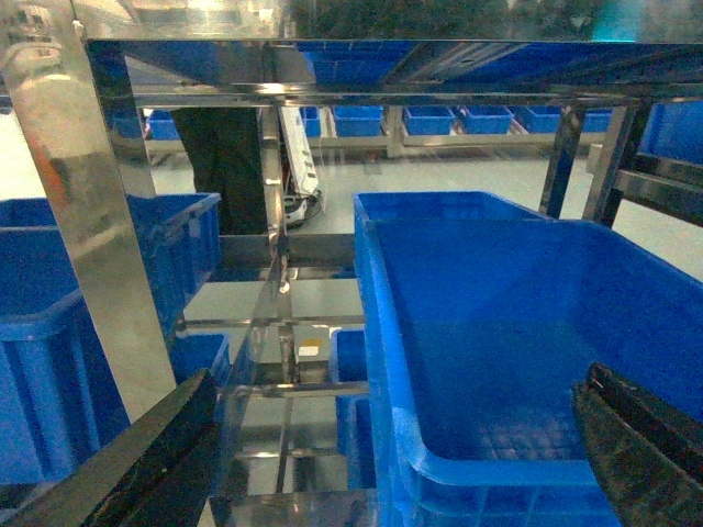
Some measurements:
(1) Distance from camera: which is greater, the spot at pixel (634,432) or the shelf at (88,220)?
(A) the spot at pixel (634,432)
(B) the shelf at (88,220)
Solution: (B)
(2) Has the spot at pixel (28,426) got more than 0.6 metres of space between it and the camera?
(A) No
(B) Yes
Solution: (A)
